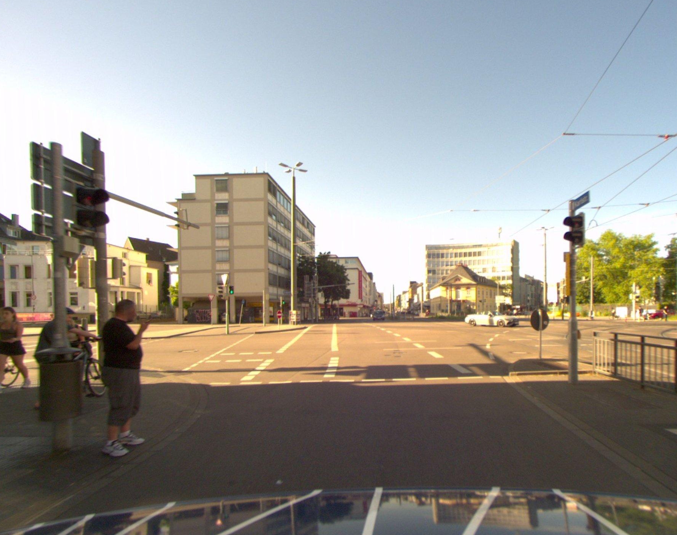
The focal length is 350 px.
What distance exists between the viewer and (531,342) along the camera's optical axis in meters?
14.3

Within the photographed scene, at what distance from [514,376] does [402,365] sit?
3464 mm

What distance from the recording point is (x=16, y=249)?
5209 cm

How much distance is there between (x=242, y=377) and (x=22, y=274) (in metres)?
57.2

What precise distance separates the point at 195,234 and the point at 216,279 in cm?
650

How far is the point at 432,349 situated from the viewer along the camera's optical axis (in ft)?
42.9

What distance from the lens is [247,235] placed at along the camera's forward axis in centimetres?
4776

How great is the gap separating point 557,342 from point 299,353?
11.1 metres

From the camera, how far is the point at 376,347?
14.4 meters

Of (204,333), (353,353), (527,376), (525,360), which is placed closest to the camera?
(527,376)

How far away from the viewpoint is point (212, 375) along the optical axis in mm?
9729

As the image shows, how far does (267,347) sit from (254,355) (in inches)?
98.1

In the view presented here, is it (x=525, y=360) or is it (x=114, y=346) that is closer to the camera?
(x=114, y=346)

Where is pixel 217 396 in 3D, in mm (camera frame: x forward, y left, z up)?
(7262, 2502, -2698)

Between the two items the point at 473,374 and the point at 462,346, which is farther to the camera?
the point at 462,346

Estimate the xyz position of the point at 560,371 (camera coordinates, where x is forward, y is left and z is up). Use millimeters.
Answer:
(7318, -5216, -2409)

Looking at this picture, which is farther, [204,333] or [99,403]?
[204,333]

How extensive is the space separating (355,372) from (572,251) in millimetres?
5844

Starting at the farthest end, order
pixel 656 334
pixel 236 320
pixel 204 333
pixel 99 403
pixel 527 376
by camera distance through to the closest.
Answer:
1. pixel 236 320
2. pixel 204 333
3. pixel 656 334
4. pixel 527 376
5. pixel 99 403

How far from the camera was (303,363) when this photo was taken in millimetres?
11178

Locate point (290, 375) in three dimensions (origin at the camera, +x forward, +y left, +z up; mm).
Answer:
(9199, 1269, -2897)

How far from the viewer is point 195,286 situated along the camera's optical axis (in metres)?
48.1

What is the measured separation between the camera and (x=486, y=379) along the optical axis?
7.29 metres
